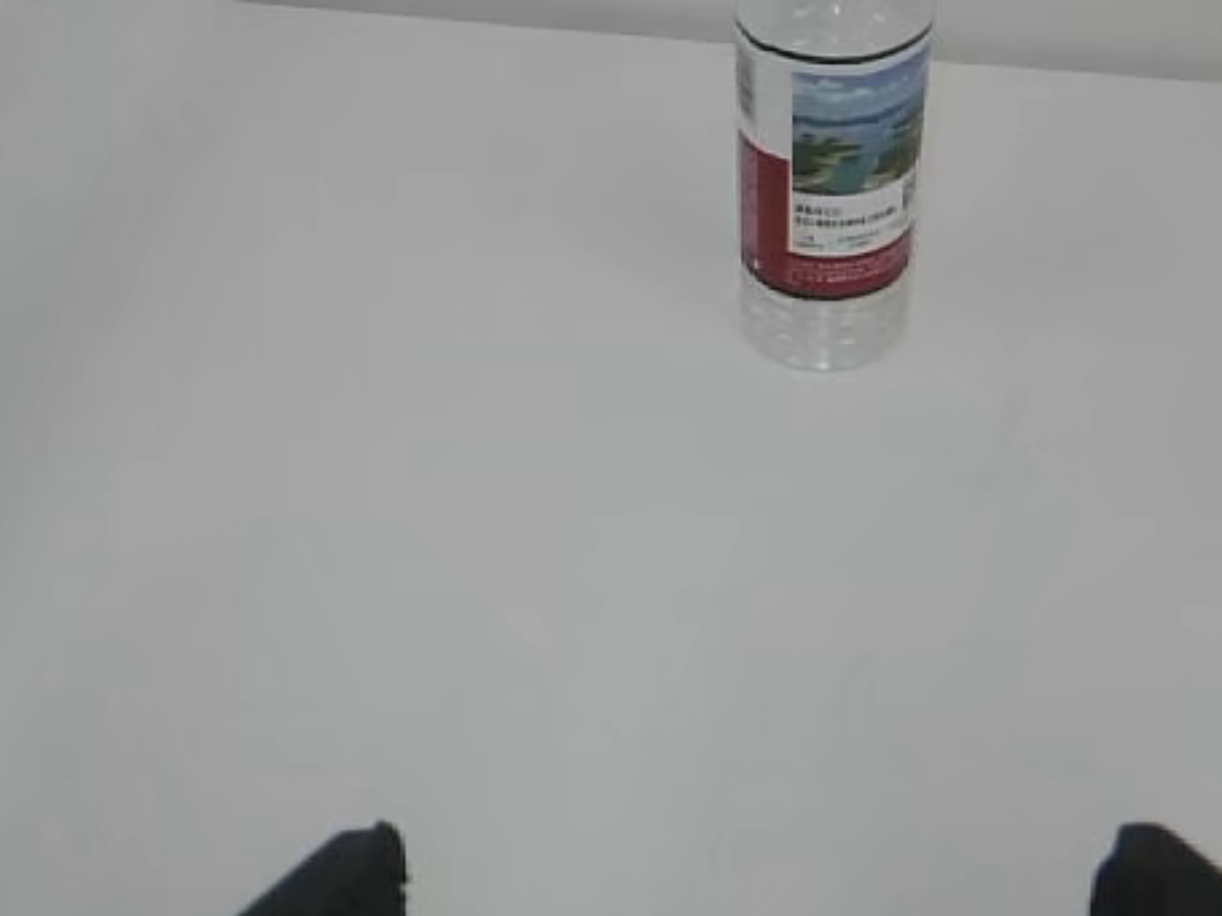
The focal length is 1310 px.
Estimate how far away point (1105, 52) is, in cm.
62.5
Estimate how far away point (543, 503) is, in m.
0.450
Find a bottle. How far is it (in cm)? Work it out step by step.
Position in the image: (831, 68)
Edge pixels: (739, 185), (914, 185)
Size in the image = 914 − 739 = 175 px
True size ≈ 5.8 cm
Distance = focal length × true size ÷ size in the image = 1310 × 5.8 ÷ 175 = 43.4 cm
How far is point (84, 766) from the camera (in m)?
0.387
